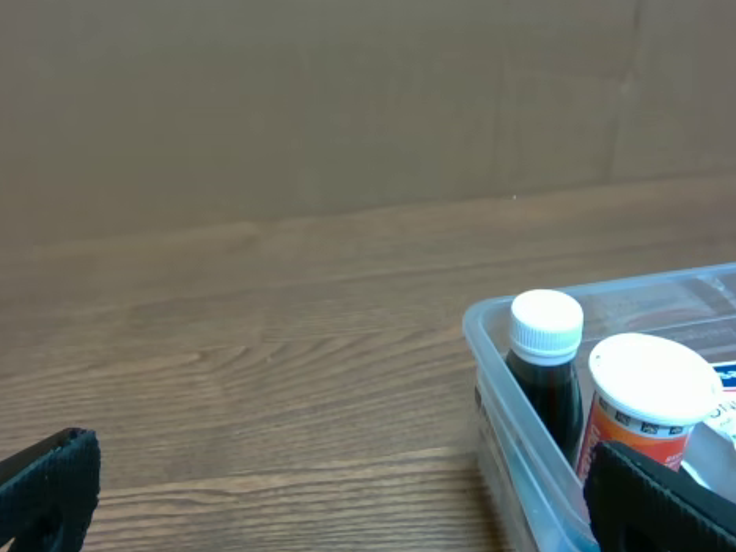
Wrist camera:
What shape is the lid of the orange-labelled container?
The lid is round.

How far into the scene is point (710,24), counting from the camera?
0.563 meters

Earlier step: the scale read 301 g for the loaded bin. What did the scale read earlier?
301 g

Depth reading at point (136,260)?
0.533 meters

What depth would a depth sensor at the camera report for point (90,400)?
0.350 meters

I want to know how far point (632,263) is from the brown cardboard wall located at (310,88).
0.361 meters

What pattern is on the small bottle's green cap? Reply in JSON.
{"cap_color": "white", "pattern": "vertical ridges"}

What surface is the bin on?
A brown wood-grain surface

